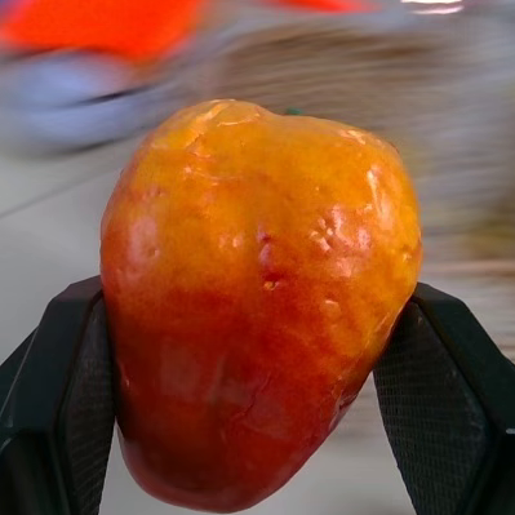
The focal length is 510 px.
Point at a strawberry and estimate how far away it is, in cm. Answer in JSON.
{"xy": [261, 315], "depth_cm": 7.0}
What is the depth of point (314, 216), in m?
0.071
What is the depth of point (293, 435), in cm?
7.5
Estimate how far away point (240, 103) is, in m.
0.088
